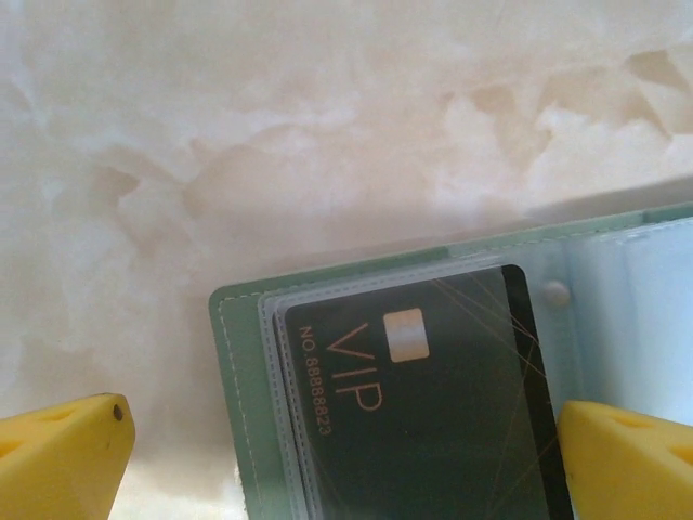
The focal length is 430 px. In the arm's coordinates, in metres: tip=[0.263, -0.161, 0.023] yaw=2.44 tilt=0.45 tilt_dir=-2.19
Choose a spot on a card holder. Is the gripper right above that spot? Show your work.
Card holder: at (236, 369)
Going straight down, the gripper lands at: (343, 419)
Gap right in the picture ≈ -0.025 m
Gap up in the picture ≈ 0.009 m
Picture right, in the arm's axes = (cos(yaw), sin(yaw)) = (cos(2.44), sin(2.44)) = (-0.764, 0.645)
Picture up, in the arm's axes = (-sin(yaw), cos(yaw)) = (-0.645, -0.764)
Move = gap right · picture right + gap up · picture up = -0.025 · (-0.764, 0.645) + 0.009 · (-0.645, -0.764) = (0.013, -0.023) m
Goal = tip + move = (0.263, -0.161) + (0.013, -0.023) = (0.276, -0.184) m
Distance to move = √(0.013² + (-0.023)²) = 0.026 m
Lined up (within 0.02 m)? 0.026 ≥ 0.02, so no
